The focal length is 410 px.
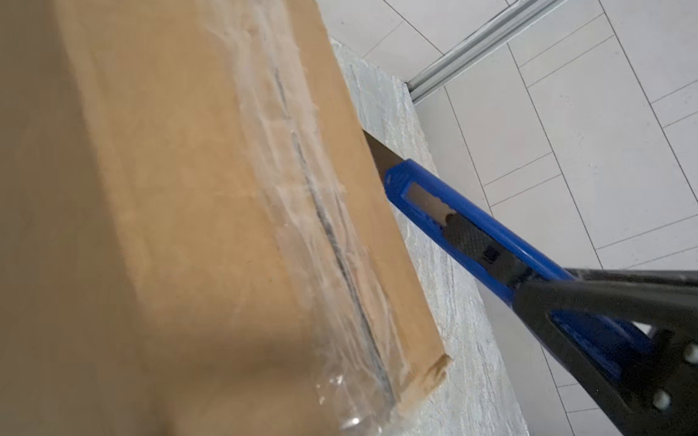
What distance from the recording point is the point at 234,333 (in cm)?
9.5

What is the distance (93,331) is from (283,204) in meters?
0.06

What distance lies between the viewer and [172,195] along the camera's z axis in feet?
0.32

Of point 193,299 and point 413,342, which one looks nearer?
point 193,299

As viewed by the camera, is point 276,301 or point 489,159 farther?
point 489,159

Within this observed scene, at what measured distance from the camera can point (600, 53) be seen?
0.66m

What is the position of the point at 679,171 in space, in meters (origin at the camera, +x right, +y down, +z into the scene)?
(0.457, -0.057, 0.593)

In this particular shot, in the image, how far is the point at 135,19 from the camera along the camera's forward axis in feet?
0.36

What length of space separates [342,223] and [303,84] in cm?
5.4

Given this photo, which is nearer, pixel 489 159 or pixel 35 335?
pixel 35 335

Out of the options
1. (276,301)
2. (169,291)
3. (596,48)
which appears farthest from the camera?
(596,48)

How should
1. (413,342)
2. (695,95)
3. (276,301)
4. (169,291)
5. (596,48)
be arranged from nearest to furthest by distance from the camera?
1. (169,291)
2. (276,301)
3. (413,342)
4. (695,95)
5. (596,48)

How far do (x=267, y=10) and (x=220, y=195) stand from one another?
8.3 cm

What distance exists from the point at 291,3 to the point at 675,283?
0.20 meters

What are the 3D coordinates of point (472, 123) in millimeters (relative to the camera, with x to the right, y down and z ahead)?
(223, -159, 771)

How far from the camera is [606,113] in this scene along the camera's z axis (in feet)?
2.13

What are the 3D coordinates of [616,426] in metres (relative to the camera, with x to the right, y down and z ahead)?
(0.110, 0.081, 0.168)

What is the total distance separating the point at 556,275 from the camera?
0.19 m

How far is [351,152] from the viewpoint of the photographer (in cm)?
16.8

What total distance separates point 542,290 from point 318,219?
11.6 cm

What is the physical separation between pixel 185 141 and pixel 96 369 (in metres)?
0.06

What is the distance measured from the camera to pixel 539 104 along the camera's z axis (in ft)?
2.31

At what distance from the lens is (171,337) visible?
0.277 ft
